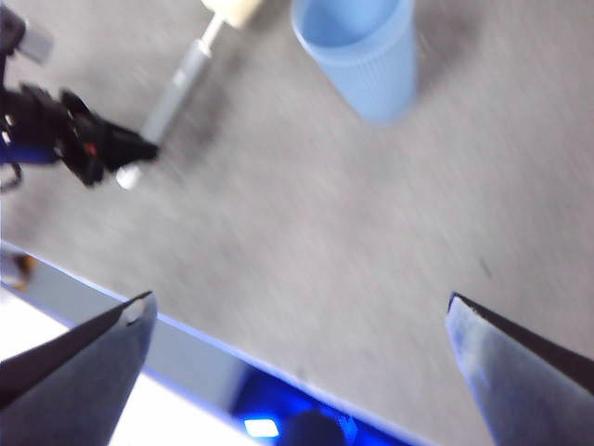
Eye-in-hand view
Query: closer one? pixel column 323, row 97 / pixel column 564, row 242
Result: Pixel column 564, row 242
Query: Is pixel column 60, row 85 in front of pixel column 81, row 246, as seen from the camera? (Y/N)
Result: N
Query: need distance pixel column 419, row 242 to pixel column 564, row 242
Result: ~97 mm
